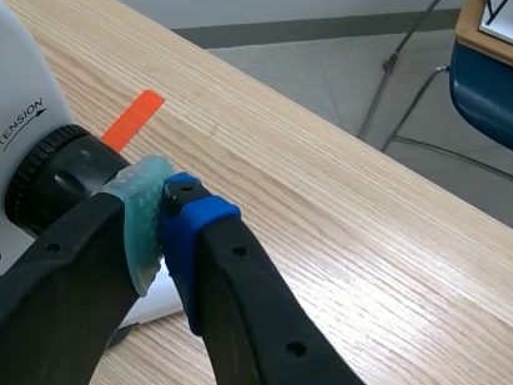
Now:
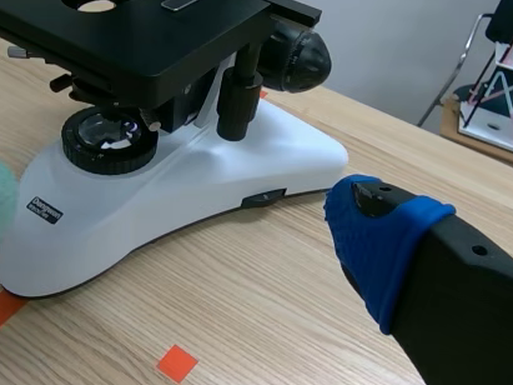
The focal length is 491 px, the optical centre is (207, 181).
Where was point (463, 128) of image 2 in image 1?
[487, 23]
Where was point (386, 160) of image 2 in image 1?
[306, 220]
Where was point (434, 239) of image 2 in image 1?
on the gripper
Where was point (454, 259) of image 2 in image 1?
on the gripper
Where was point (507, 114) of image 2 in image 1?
out of view
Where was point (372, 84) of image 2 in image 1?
out of view
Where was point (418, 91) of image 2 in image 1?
out of view
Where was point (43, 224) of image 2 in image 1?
out of view
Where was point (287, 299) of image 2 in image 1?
out of view
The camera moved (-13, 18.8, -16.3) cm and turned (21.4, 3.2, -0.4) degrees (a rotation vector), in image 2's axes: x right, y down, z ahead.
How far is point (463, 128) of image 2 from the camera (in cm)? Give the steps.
Same point in image 1: (487, 23)
Lens distortion: small
With the camera's turn undone = (487, 23) rotated by (-21.4, -3.2, 0.4) degrees = (441, 215)
Disparity in y = 215 - 128 = 87 px
Pixels from centre = 215 - 181 = 34 px
Depth = (focal length · move down - pixels from centre · move ahead) / disparity = (491 · 18.8 - 34 · (-16.3)) / 87 = (9230.8 - (-554.2)) / 87 = 9785 / 87 = 112.5 cm
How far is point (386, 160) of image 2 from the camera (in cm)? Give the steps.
Same point in image 1: (306, 220)
Lens distortion: small
With the camera's turn undone = (306, 220) rotated by (-21.4, -3.2, 0.4) degrees = (286, 419)
Disparity in y = 419 - 160 = 259 px
Pixels from centre = 419 - 181 = 238 px
Depth = (focal length · move down - pixels from centre · move ahead) / disparity = (491 · 18.8 - 238 · (-16.3)) / 259 = (9230.8 - (-3879.4)) / 259 = 13110.2 / 259 = 50.6 cm
